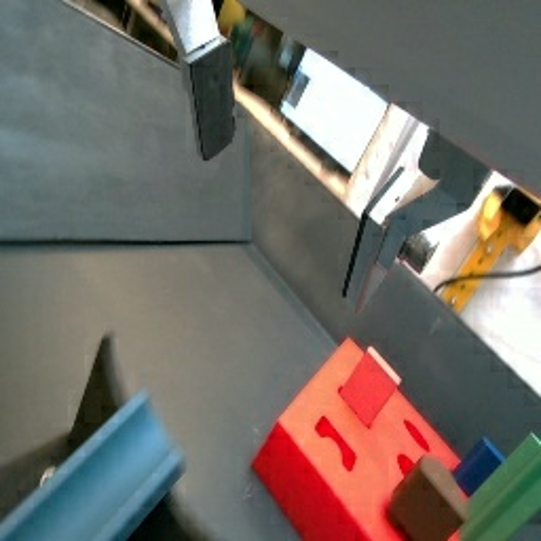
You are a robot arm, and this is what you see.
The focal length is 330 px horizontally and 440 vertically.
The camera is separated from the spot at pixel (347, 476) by 283 millimetres.
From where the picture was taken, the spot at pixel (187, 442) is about 280 millimetres away.
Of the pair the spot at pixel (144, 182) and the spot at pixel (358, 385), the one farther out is the spot at pixel (144, 182).
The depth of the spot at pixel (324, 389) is 352 millimetres.
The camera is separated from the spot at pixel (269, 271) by 604 millimetres.
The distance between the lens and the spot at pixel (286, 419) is 288 millimetres.
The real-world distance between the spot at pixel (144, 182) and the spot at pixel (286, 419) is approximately 298 millimetres.
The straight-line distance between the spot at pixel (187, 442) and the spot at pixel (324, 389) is 149 millimetres.
